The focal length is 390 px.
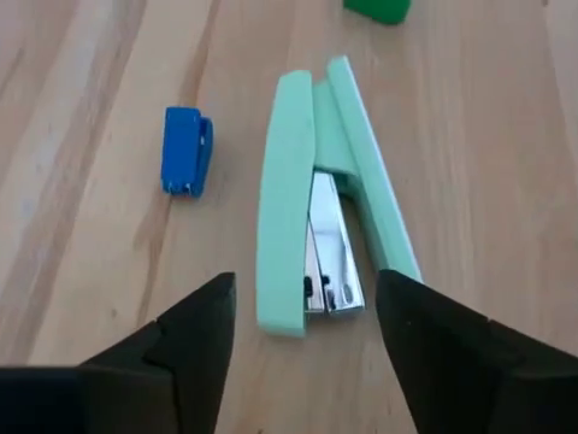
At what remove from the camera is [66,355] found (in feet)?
0.532

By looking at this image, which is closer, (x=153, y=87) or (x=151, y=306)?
(x=151, y=306)

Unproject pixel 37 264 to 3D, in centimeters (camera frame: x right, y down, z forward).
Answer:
(-12.0, 2.3, 17.8)

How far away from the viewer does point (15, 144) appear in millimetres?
205

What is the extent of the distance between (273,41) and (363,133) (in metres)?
0.101

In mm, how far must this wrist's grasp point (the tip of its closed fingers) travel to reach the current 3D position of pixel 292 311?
30

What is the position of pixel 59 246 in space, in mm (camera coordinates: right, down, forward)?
(-111, 14, 182)

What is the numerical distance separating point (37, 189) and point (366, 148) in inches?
6.53

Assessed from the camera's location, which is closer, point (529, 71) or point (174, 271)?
point (174, 271)

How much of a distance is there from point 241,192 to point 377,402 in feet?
0.358

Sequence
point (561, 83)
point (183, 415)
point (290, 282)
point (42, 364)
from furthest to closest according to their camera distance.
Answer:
point (561, 83), point (42, 364), point (290, 282), point (183, 415)

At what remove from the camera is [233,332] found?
96 mm

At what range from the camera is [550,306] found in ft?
0.545

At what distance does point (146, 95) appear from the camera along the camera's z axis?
21.5 cm

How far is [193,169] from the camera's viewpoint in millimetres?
177

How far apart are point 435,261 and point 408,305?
96mm

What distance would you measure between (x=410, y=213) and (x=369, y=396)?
3.21 inches

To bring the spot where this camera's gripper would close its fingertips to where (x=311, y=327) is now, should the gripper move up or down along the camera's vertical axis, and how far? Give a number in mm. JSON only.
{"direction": "down", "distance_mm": 27}

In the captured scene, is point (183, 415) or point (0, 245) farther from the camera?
point (0, 245)

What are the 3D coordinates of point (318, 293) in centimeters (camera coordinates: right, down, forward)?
(1.1, 2.8, 14.5)

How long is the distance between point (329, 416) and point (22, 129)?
0.216 m

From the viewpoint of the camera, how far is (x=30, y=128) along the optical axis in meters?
0.209

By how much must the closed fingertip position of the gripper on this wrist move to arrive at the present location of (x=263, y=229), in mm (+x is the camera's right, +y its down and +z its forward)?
(-15, -14, 41)

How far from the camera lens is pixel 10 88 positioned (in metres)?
0.221

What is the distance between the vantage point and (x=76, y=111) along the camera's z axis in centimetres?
21.3

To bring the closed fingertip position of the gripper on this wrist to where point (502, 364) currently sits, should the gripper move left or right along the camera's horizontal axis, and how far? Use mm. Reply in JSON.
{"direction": "right", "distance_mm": 28}

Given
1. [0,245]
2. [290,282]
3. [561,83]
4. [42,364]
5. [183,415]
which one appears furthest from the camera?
[561,83]
